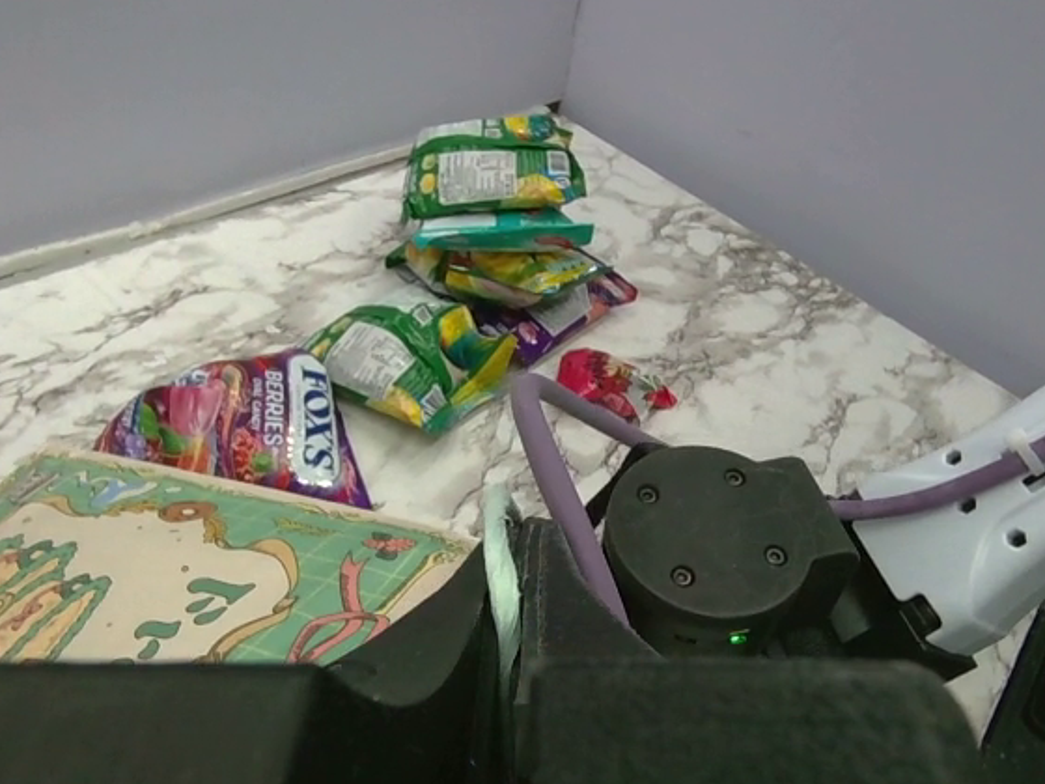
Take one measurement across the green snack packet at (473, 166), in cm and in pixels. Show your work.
Actual size ≈ 13.0 cm
Edge pixels: (407, 172), (573, 158)
Apparent size = √((573 - 407)² + (172 - 158)²) = 167 px
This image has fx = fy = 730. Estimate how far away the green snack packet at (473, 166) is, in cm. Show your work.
Distance = focal length × actual size / apparent size = 730 × 13.0 / 167 = 56.8 cm
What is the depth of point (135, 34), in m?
0.538
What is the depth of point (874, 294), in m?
0.800
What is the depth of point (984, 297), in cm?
72.9
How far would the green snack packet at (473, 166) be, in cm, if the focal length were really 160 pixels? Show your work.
Distance = focal length × actual size / apparent size = 160 × 13.0 / 167 = 12.5 cm
